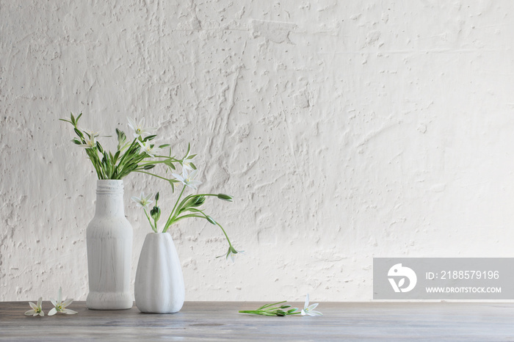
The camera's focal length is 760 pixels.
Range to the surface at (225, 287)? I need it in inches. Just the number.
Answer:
54.7
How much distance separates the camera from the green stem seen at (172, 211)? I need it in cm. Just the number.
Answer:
114.7
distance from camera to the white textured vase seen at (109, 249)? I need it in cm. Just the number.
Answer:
114.3
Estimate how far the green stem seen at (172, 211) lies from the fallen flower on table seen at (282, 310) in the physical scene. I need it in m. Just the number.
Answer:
0.226
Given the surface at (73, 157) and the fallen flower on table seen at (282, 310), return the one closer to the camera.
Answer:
fallen flower on table seen at (282, 310)
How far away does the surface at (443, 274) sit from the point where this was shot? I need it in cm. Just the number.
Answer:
141.7
